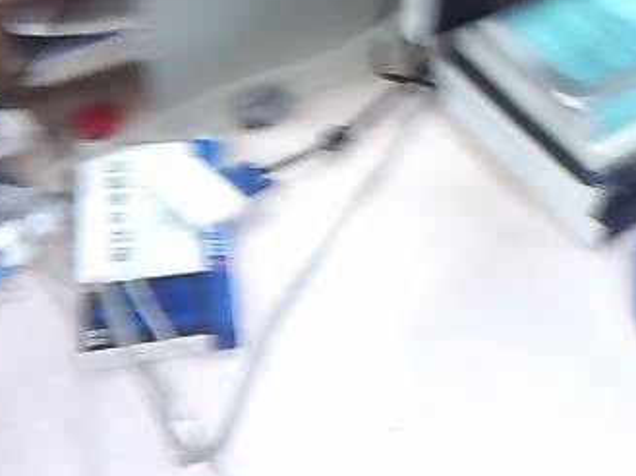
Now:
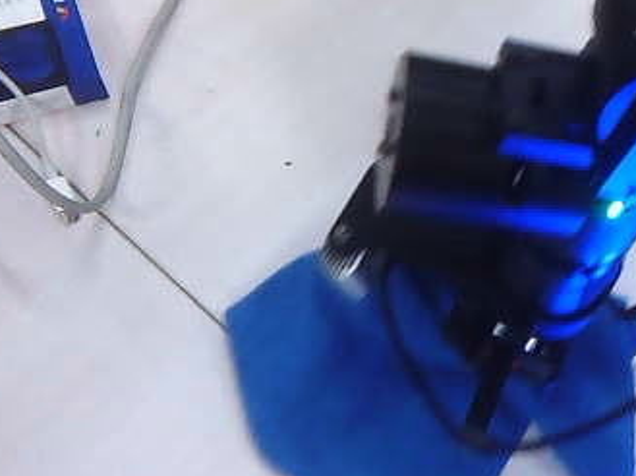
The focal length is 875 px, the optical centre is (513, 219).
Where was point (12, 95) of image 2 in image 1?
[156, 337]
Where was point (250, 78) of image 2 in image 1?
[368, 342]
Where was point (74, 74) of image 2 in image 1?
[215, 323]
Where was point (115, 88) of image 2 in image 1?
[246, 338]
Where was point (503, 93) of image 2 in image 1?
moved
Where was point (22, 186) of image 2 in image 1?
[146, 424]
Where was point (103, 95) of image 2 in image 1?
[235, 345]
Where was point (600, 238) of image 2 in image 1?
moved
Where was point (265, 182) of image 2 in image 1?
[368, 448]
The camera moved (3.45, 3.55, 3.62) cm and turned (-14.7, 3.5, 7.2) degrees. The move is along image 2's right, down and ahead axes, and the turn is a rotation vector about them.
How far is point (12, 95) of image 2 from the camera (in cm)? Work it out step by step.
Match in image 1: (156, 337)
Lens distortion: small
With the camera's turn undone = (156, 337) rotated by (14.7, -3.5, -7.2) degrees = (99, 160)
Disparity in x = 99 - 12 = 87 px
Pixels from centre = 99 - 513 = -414 px
Depth = (focal length * move right - pixels from centre * move ahead) / disparity = (875 * 3.45 - (-414) * 3.62) / 87 = (3018.75 - (-1498.68)) / 87 = 4517.43 / 87 = 51.9 cm
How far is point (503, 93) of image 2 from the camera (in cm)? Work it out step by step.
Match in image 1: it moved, so can't triangulate
Depth ≈ 30.3 cm
